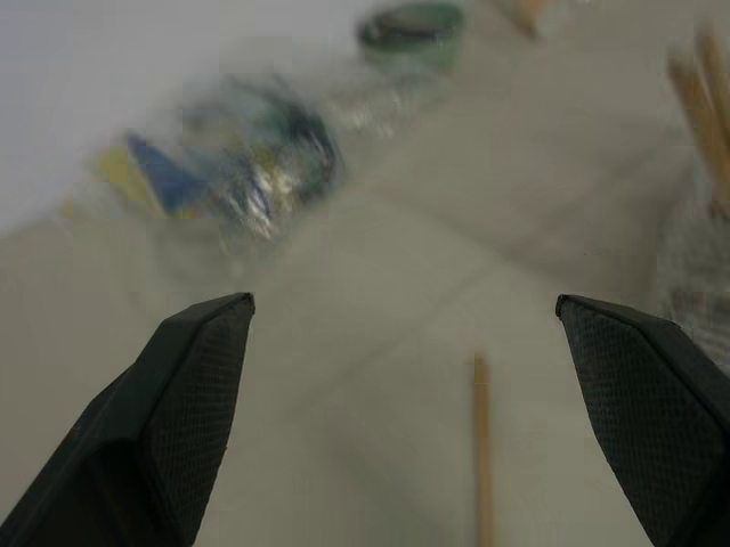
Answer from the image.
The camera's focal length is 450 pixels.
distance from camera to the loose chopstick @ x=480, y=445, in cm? 26.0
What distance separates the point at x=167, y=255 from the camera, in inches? 15.8
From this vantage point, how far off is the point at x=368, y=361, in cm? 31.2
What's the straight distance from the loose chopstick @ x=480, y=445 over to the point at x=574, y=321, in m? 0.186
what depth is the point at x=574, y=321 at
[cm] 9.8
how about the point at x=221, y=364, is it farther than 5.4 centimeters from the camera yes
